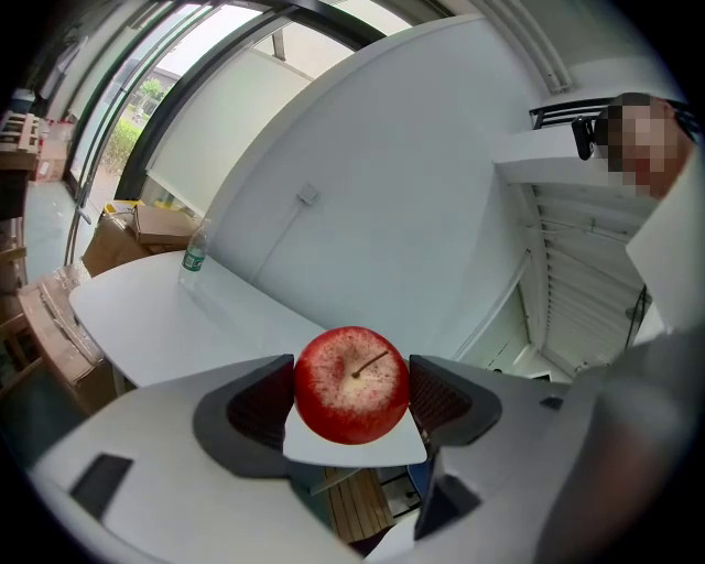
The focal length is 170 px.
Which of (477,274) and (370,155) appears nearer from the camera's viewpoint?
(370,155)

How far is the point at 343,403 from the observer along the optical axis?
0.239 feet

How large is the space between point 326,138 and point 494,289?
6.104 ft

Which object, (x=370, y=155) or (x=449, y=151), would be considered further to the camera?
(x=449, y=151)

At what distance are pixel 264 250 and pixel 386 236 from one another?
2.059 ft

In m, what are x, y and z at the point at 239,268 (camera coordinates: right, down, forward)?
(-0.560, -0.062, 0.731)

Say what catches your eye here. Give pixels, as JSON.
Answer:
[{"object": "clear water bottle", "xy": [194, 255]}, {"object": "red apple", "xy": [354, 383]}]

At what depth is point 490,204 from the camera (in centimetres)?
101.1

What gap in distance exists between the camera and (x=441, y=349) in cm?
140.0

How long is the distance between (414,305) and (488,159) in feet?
4.152

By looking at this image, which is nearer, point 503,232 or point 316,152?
point 316,152

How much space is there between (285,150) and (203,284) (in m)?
0.660

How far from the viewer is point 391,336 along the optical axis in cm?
113.7

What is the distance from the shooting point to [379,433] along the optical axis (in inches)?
2.89

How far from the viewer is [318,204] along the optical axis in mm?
739

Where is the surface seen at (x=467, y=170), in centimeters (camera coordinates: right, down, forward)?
(77.3, -74.7, 86.6)

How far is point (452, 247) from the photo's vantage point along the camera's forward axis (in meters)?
1.030

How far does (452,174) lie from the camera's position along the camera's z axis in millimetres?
852
